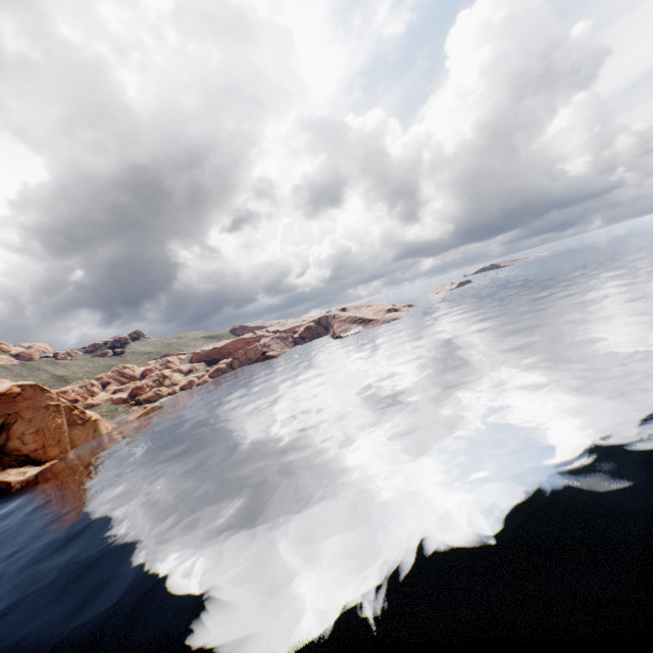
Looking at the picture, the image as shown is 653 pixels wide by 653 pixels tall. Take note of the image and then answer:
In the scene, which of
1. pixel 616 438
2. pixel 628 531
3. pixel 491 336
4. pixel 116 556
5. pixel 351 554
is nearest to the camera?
pixel 628 531

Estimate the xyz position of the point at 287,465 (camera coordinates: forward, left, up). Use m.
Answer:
(36.66, 4.41, -15.64)

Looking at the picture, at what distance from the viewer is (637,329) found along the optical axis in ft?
145

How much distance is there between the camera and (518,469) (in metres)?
24.3

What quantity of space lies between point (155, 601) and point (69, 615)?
733 cm

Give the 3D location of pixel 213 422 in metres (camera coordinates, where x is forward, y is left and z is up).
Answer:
(64.44, 22.25, -19.03)

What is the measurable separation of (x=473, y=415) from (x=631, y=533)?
57.9 ft

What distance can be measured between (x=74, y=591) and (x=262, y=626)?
1936cm

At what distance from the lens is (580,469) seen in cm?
2250

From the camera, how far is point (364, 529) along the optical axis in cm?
2331

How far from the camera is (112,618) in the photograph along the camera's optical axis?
22375 mm

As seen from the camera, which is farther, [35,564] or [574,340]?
[574,340]

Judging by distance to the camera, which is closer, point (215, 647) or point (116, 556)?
point (215, 647)

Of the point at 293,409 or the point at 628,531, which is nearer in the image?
the point at 628,531

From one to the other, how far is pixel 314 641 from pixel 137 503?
32.0 m

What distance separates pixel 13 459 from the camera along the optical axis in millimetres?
71875

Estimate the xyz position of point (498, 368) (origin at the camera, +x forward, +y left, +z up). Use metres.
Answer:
(45.59, -24.01, -5.91)

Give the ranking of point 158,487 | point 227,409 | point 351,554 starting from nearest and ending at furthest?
point 351,554 < point 158,487 < point 227,409

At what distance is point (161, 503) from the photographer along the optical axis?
37.2 metres

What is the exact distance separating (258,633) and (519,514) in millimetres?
16787

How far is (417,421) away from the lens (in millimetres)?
37344

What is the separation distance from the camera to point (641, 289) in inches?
2495

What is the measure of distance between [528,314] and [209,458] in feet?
227
